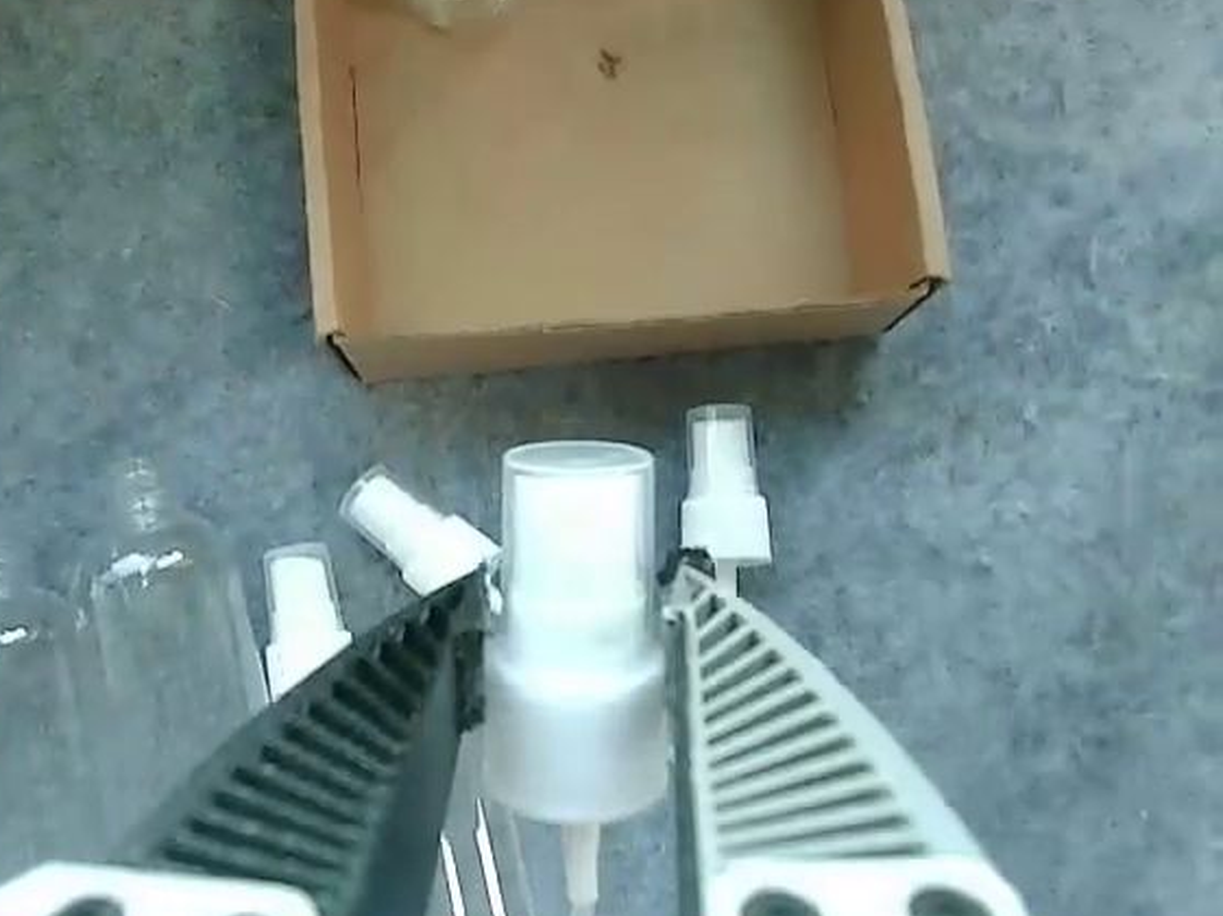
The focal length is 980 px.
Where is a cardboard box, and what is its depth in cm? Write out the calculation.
Pixel: (613, 336)
Edge pixels: (304, 161), (924, 117)
Span in the image = √((924 - 304)² + (161 - 117)²) = 622 px
Actual span ≈ 15.3 cm
Depth = focal length · actual span / span in the image = 980 · 15.3 / 622 = 24.1 cm
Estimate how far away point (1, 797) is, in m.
0.261
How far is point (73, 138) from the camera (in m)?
0.298
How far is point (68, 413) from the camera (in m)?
0.281
